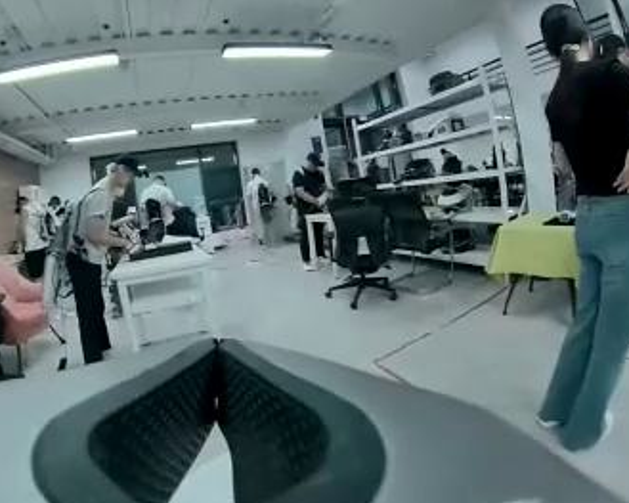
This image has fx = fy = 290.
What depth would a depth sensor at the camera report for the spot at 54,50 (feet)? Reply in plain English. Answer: The camera is separated from the spot at 54,50 by 5.4 feet.
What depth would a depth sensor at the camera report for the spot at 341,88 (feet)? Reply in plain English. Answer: The camera is separated from the spot at 341,88 by 16.9 feet.
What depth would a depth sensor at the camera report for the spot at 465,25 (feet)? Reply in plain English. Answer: The camera is separated from the spot at 465,25 by 9.8 feet.
